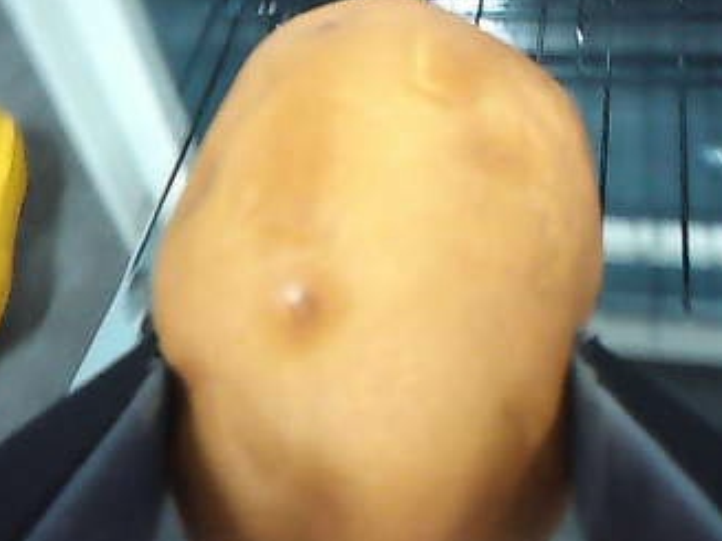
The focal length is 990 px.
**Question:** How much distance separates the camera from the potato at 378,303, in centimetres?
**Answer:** 10.5 cm, roughly.

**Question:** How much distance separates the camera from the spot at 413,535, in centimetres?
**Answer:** 10.7 cm, roughly.

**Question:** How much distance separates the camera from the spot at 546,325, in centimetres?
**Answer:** 11.5 cm, roughly.

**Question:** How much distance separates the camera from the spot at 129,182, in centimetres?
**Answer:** 34.9 cm, roughly.

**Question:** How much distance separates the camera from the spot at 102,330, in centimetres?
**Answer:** 35.0 cm, roughly.

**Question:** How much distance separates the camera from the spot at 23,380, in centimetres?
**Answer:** 38.0 cm, roughly.

